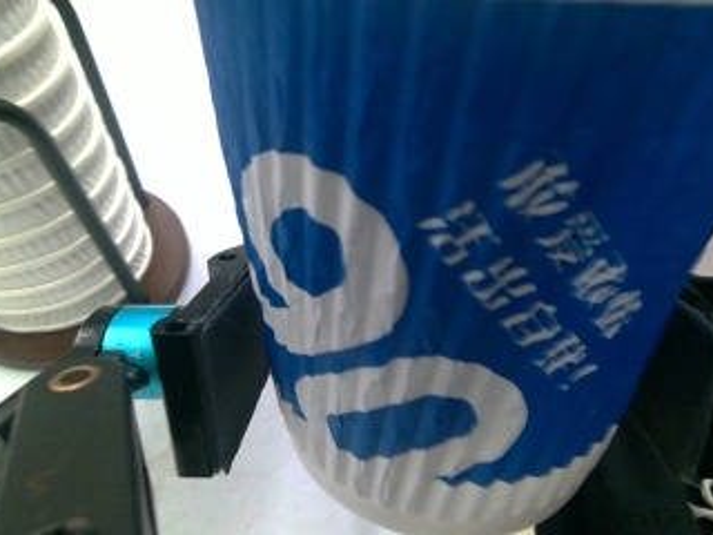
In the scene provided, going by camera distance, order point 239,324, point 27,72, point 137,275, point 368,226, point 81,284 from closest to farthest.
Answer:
point 368,226, point 239,324, point 27,72, point 81,284, point 137,275

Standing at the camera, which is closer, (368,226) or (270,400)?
(368,226)

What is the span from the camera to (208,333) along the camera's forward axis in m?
0.07

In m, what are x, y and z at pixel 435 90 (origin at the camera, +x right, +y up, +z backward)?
(0.007, 0.015, -0.040)

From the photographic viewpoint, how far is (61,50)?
160 mm

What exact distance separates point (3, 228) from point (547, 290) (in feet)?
0.60

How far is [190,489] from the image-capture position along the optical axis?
0.648ft

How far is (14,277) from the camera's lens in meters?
0.19

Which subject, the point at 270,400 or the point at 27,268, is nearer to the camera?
the point at 27,268

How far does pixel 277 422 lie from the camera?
21.4 cm

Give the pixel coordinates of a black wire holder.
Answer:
(74, 195)

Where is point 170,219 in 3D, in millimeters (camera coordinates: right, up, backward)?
(-97, 25, -259)

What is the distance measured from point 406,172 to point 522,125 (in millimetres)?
11

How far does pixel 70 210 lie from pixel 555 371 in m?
0.18

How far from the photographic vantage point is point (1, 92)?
0.464ft

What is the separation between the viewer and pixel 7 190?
16.0 cm

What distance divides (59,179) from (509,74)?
6.44 inches

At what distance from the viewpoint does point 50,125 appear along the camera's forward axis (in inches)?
6.25
